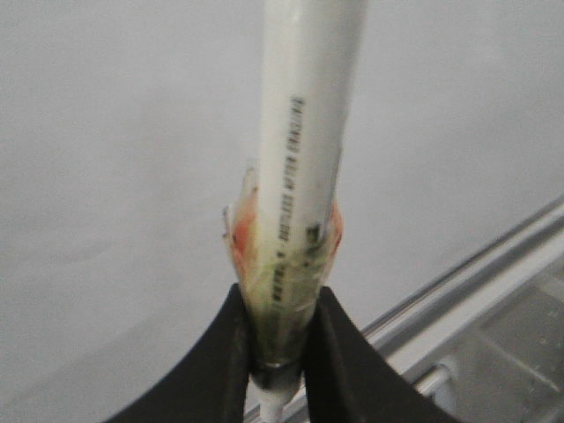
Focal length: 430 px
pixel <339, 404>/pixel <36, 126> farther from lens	Pixel <36, 126>.
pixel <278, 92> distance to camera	0.062 m.
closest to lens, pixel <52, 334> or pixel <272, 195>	Pixel <272, 195>.
